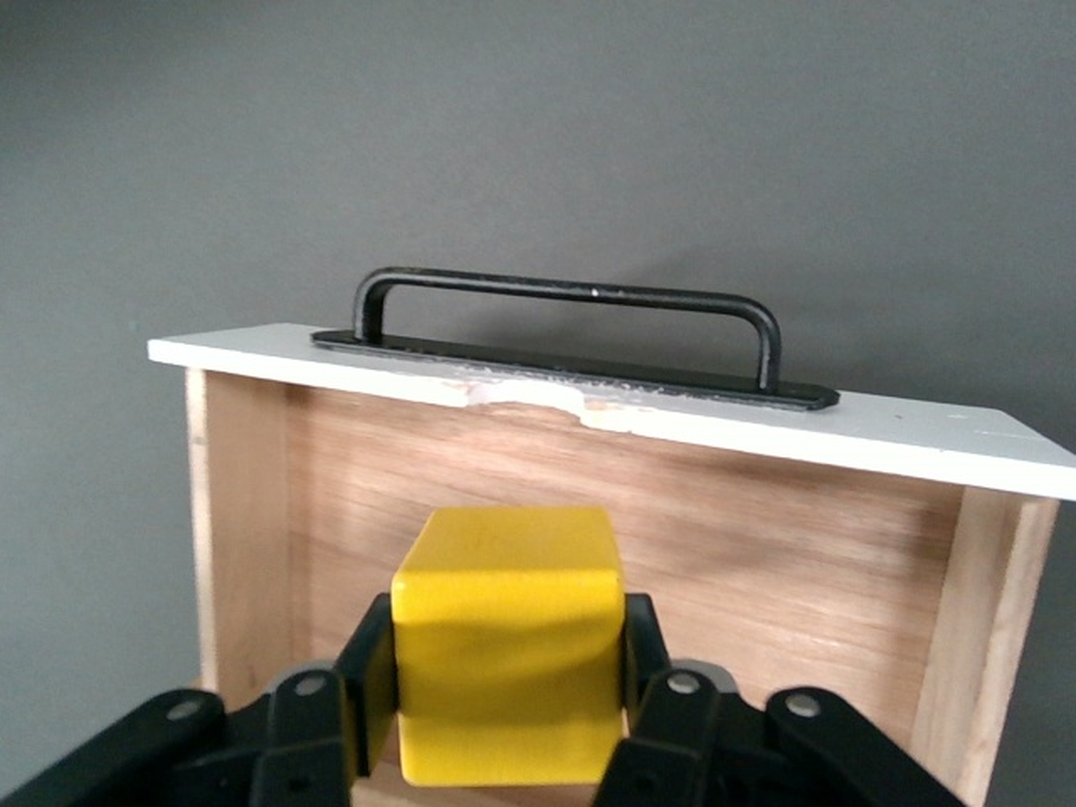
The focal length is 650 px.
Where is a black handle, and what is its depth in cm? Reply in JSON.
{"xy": [372, 293], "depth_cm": 25.5}
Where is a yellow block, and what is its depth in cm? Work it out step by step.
Pixel: (506, 592)
Edges: (395, 646), (619, 646)
Apparent span = 619 - 395 = 224 px
True span ≈ 4.8 cm
Distance = focal length · true span / apparent span = 650 · 4.8 / 224 = 13.9 cm
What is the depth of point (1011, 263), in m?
0.31
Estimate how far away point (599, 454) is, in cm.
27.2
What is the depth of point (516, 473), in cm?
28.6
